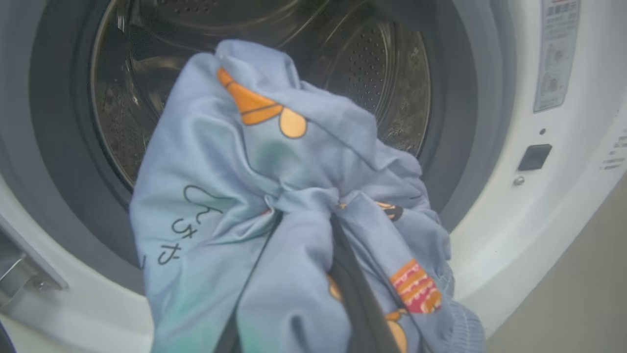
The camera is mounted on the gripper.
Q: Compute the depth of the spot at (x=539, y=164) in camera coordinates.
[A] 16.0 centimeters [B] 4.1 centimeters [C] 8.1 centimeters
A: A
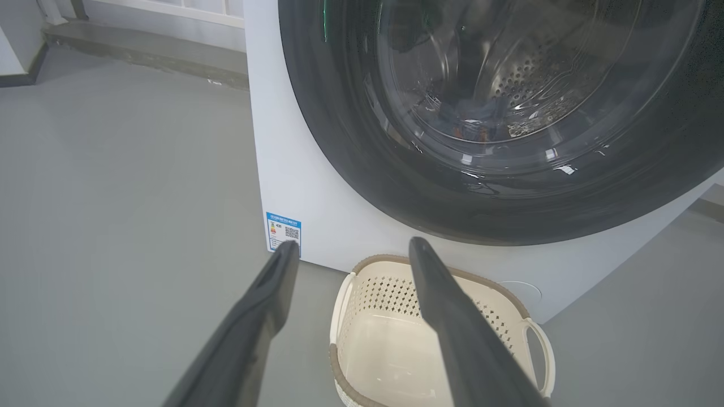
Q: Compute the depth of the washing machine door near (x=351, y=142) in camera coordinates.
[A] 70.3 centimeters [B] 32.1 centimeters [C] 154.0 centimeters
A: B
